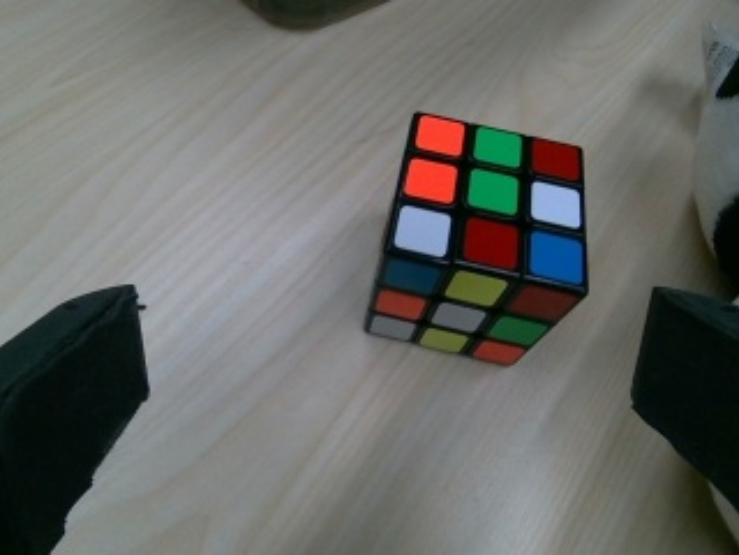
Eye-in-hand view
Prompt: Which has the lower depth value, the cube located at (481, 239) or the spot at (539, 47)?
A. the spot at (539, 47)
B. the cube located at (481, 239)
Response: B.

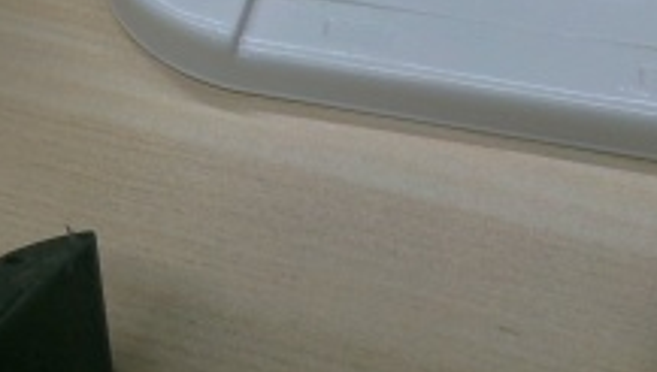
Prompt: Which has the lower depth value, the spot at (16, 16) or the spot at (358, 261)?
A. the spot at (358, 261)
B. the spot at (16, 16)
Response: A.

